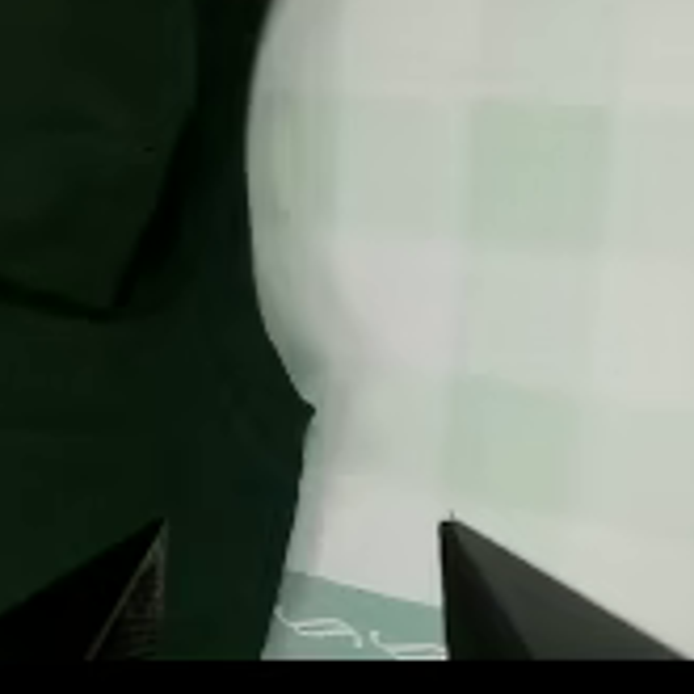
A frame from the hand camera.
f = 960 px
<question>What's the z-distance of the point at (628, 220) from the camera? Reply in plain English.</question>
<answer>The point at (628, 220) sits about 0.275 metres away.</answer>
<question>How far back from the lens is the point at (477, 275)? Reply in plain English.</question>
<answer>About 0.291 metres from the camera.</answer>
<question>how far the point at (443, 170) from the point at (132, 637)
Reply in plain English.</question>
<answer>It's about 0.174 metres.</answer>
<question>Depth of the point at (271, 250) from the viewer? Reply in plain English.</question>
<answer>Roughly 0.312 metres.</answer>
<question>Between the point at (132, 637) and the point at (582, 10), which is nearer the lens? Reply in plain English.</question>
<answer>The nearer one is the point at (132, 637).</answer>
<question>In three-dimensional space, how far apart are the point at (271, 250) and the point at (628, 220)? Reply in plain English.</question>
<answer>My estimate is 0.110 metres.</answer>
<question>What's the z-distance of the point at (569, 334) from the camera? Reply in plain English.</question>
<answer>I'd say 0.286 metres.</answer>
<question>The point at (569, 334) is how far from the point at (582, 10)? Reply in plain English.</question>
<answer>I'd say 0.090 metres.</answer>
